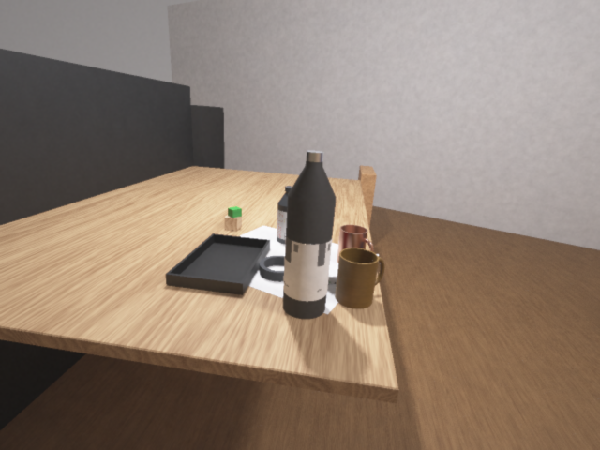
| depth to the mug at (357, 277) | 64.2 cm |
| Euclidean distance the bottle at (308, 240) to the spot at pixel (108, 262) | 53.9 cm |
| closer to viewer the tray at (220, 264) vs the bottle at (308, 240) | the bottle |
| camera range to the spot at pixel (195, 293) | 68.4 cm |
